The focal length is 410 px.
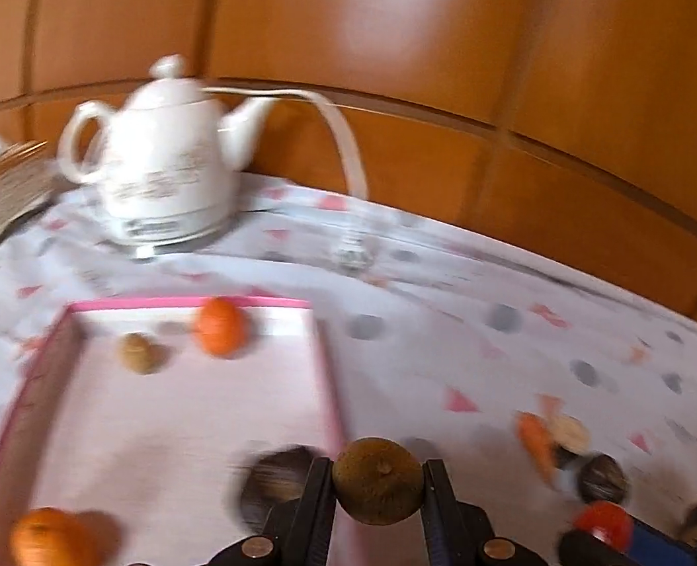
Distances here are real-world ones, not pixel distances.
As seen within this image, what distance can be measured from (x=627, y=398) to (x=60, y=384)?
473 mm

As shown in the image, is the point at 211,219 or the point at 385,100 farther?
the point at 385,100

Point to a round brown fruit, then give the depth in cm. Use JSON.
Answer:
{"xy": [377, 482], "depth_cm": 9.6}

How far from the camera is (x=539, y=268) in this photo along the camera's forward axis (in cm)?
46.7

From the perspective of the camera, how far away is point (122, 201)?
13.49 inches

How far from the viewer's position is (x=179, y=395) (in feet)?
0.752

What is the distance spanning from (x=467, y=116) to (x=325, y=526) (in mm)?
450

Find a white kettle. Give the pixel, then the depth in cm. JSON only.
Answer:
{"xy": [161, 160], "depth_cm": 33.3}

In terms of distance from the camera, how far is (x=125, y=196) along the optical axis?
339mm

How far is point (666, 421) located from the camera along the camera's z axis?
11.58 inches

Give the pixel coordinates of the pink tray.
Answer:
[331, 378]

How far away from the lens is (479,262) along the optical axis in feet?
1.488

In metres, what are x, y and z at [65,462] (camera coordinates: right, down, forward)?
(-0.161, 0.090, 0.170)

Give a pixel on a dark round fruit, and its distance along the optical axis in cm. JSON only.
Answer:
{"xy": [277, 479], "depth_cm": 16.1}

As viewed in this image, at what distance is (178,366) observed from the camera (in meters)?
0.249

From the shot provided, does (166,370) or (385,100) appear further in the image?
(385,100)

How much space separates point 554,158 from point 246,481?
1.522ft

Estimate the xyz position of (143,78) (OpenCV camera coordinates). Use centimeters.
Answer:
(-28.5, -30.1, 46.8)

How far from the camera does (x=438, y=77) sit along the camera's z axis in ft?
1.355

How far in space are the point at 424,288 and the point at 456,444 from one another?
0.170m

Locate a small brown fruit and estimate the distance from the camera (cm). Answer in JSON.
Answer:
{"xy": [138, 353], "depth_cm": 22.7}

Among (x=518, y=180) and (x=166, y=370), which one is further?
(x=518, y=180)
